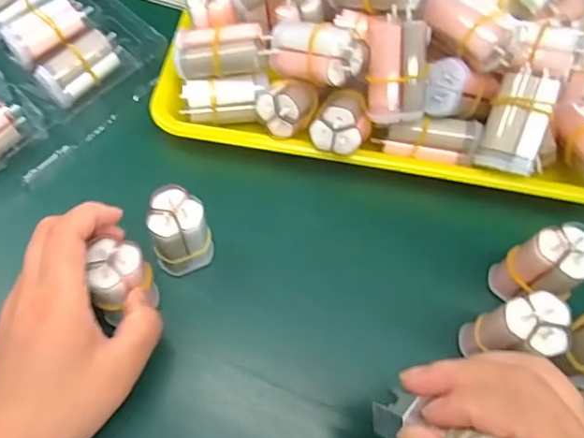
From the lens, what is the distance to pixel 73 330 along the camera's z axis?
0.832 ft

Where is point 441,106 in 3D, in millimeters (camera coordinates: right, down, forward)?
(97, -75, 375)

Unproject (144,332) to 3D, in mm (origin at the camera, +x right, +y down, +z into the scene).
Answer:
(-81, 62, 282)

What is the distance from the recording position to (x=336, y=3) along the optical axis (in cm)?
38.7

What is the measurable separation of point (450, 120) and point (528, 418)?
233 millimetres

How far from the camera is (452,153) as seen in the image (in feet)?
1.29

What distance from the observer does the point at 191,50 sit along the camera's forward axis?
1.257ft

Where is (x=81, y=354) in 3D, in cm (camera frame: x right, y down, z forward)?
(-10.5, 6.8, 25.5)

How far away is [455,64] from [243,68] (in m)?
0.14

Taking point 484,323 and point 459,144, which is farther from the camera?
point 459,144

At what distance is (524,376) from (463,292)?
0.19 metres

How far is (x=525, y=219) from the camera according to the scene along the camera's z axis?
0.41 metres

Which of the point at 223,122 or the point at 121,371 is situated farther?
the point at 223,122

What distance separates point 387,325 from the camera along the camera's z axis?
1.410 ft

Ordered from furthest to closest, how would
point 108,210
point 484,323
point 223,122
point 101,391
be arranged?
point 223,122 → point 484,323 → point 108,210 → point 101,391

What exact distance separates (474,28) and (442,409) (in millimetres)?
241

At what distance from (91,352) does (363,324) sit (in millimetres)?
237

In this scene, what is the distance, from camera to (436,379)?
24.0 cm

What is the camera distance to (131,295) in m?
0.30

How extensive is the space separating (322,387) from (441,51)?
0.877ft

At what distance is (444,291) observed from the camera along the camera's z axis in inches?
16.39

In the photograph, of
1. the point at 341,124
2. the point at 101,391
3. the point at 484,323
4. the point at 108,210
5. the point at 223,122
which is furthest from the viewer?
the point at 223,122

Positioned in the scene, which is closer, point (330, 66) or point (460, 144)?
point (330, 66)
